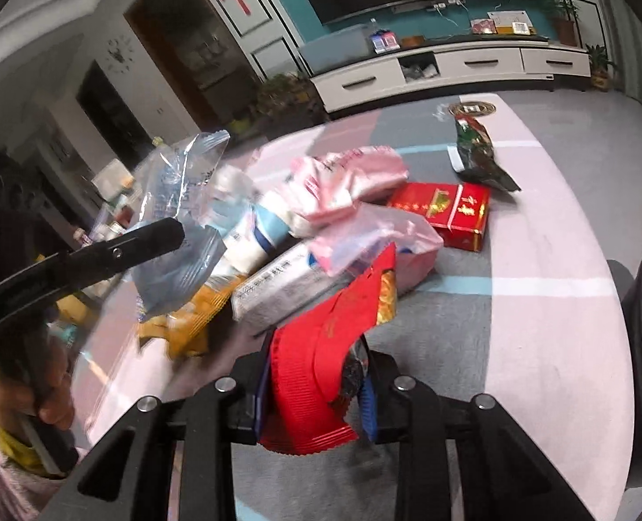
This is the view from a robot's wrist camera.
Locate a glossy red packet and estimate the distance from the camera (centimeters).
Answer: [321, 366], 8.5 centimeters
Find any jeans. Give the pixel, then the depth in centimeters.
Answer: I don't see any jeans in this image.
